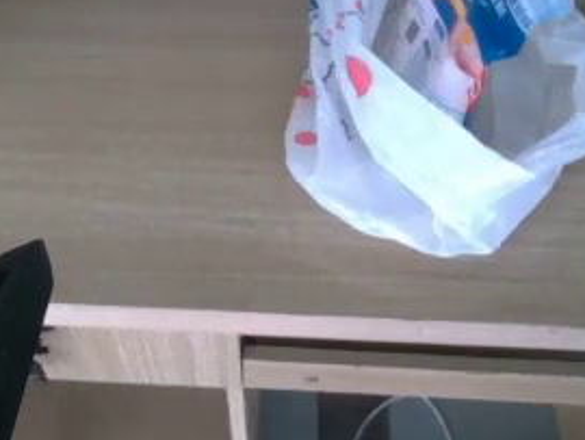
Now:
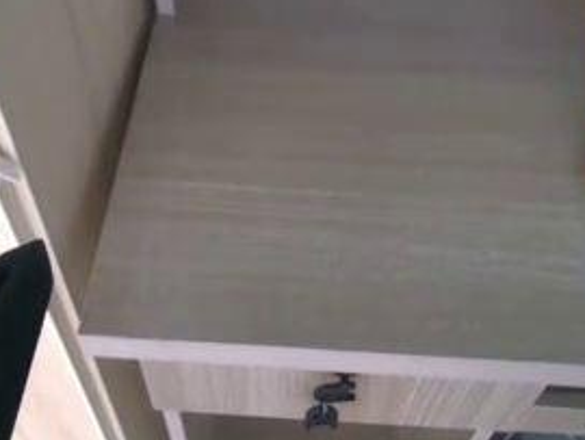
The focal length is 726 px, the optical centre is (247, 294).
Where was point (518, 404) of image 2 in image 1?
[226, 357]
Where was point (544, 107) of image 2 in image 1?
[270, 71]
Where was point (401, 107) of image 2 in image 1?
[129, 74]
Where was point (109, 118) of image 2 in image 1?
out of view
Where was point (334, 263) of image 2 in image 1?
[21, 219]
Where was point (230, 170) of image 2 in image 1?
out of view
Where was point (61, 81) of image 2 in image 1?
out of view
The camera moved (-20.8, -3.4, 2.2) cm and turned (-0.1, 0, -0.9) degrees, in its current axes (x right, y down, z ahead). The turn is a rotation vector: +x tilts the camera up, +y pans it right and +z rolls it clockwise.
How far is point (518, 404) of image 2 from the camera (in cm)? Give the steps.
In image 1: (226, 357)
Lens distortion: small
Without the rotation = (226, 357) rotated by (0.1, 0, 0.9) degrees = (225, 355)
Parallax in x = 225 − 518 = -293 px
Pixels from centre = 225 − 247 = -22 px
Depth = (focal length × move right − pixels from centre × move ahead) ÷ parallax = (726 × (-20.8) − (-22) × 2.2) ÷ (-293) = (-15100.8 − (-48.4)) ÷ (-293) = -15052.4 ÷ (-293) = 51.4 cm
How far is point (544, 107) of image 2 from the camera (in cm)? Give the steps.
In image 1: (270, 71)
Lens distortion: small
Without the rotation = (270, 71) rotated by (0.1, 0, 0.9) degrees = (274, 70)
Parallax in x = 274 − 544 = -270 px
Pixels from centre = 274 − 247 = 27 px
Depth = (focal length × move right − pixels from centre × move ahead) ÷ parallax = (726 × (-20.8) − 27 × 2.2) ÷ (-270) = (-15100.8 − 59.4) ÷ (-270) = -15160.2 ÷ (-270) = 56.1 cm
